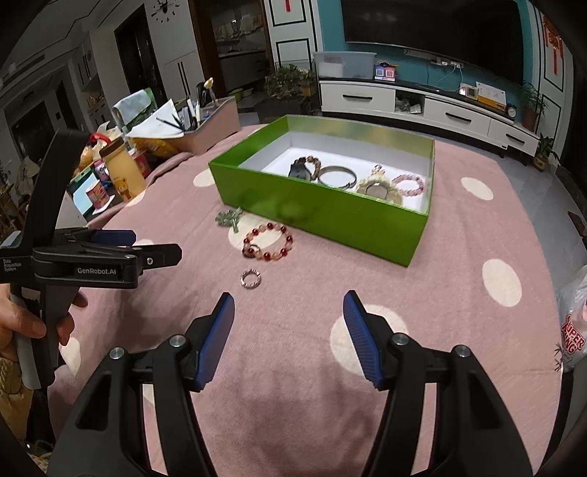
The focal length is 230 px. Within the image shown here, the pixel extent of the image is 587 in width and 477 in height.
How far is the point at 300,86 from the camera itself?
1661mm

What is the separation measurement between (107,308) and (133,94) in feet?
2.126

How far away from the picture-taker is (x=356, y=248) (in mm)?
247

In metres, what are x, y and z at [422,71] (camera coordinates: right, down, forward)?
(1.124, -1.419, 1.270)

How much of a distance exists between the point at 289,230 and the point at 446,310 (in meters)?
0.205

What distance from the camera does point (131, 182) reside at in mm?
384

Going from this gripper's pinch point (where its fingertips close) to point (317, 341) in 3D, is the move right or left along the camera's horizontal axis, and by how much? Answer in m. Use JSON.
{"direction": "right", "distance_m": 0.023}

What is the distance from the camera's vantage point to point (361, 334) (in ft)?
0.281

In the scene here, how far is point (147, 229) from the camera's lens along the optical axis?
1.063 feet

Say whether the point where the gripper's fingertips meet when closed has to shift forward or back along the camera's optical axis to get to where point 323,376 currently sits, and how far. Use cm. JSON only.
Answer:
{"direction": "forward", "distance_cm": 3.1}

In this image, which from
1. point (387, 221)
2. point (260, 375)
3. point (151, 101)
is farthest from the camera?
point (151, 101)

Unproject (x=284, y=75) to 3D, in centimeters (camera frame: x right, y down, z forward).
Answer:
(-4.9, -140.2, 157.7)

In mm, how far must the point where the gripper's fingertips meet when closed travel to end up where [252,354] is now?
91

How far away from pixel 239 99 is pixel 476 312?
356.4 cm

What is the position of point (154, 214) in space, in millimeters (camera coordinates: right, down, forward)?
(-245, -44, 352)

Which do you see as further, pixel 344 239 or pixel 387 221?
pixel 344 239

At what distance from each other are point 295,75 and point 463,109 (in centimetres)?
142.0

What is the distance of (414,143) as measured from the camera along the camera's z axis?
29.8 cm

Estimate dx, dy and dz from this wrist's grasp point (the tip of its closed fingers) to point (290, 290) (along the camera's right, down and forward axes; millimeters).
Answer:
(-1, 16, 93)

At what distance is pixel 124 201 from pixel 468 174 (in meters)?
0.727

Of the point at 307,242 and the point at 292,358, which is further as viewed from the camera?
the point at 307,242

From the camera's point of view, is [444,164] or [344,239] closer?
[344,239]

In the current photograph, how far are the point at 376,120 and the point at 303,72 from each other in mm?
749

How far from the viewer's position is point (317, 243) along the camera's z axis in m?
0.260

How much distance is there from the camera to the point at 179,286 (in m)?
0.240

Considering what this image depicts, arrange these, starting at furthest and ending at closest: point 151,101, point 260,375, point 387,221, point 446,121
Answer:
1. point 446,121
2. point 151,101
3. point 387,221
4. point 260,375

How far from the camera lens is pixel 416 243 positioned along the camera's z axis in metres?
0.191
